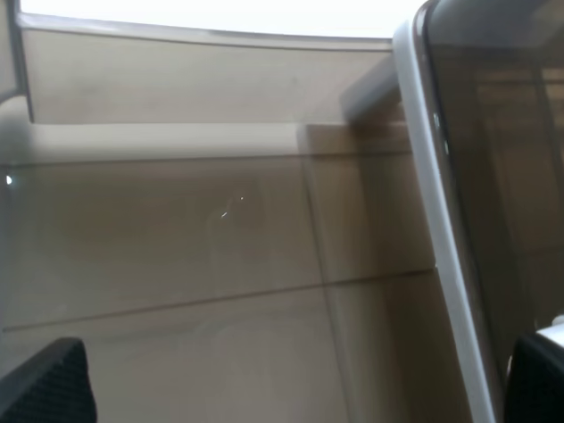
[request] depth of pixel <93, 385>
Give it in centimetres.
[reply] about 22.8 cm
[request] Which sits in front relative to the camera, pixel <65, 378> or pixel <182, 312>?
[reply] pixel <65, 378>
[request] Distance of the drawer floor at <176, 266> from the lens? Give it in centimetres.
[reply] about 24.8 cm
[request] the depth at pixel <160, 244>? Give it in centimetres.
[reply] about 24.7 cm
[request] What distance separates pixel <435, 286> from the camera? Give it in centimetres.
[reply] about 29.9 cm
